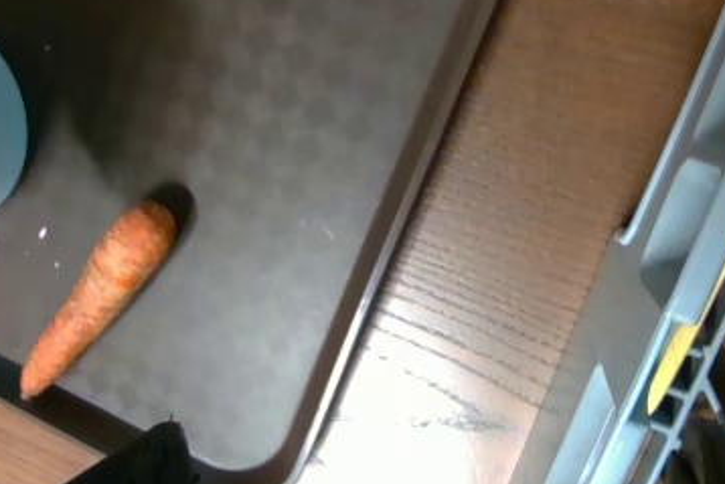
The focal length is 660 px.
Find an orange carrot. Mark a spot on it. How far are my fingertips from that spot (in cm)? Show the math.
Where the fingertips would meet: pixel (419, 477), depth ≈ 9.5 cm
Orange carrot: pixel (132, 250), depth ≈ 27.8 cm
Forward = object depth − fingertip depth = 27.8 − 9.5 = 18.3 cm
Right of the fingertips ≈ -12.2 cm
Down from the fingertips ≈ -2.9 cm
Straight-line distance = √(forward² + right² + down²) = √(18.3² + (-12.2)² + (-2.9)²) = 22.2 cm
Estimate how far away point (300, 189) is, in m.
0.28
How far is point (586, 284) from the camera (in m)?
0.27
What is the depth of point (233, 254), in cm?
29.7
